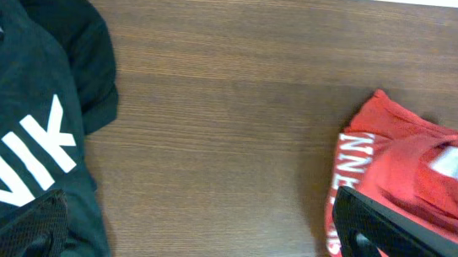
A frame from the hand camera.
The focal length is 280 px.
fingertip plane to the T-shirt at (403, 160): 20 centimeters
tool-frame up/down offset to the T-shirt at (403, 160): down by 13 centimeters
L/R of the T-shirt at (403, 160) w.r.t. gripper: right
